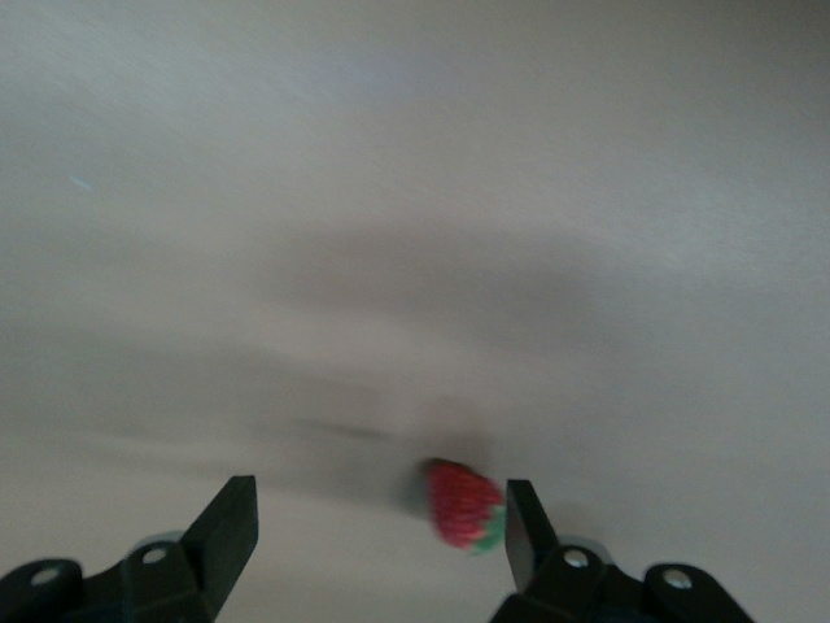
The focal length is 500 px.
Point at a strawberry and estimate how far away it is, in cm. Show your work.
Pixel: (463, 505)
Edge pixels: (464, 465), (464, 548)
Apparent span = 548 - 465 = 83 px
Physical span ≈ 3.3 cm
Depth = focal length × physical span / apparent span = 500 × 3.3 / 83 = 19.9 cm
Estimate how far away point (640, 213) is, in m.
0.203
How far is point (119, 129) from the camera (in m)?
0.173
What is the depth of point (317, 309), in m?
0.198
